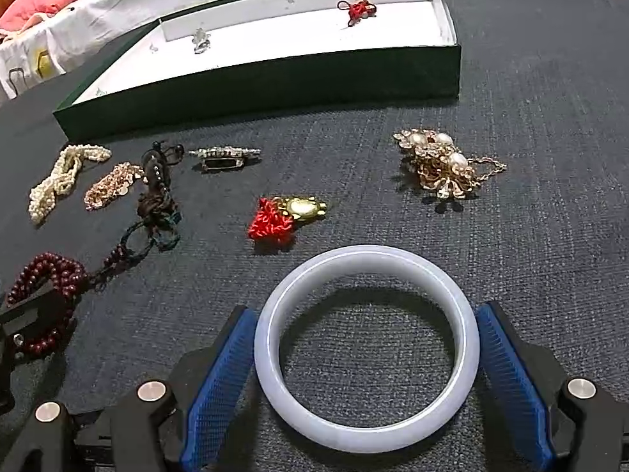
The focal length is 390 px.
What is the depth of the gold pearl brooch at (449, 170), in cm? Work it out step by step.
Real span ≈ 4.6 cm
Endpoints: (396, 142), (480, 186)
Span in pixels = sqrt((480 - 396)^2 + (186 - 142)^2) = 95 px
Depth = focal length * real span / span in pixels = 390 * 4.6 / 95 = 18.9 cm
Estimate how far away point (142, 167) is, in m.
0.22
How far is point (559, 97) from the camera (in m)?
0.22
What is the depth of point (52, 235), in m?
0.19
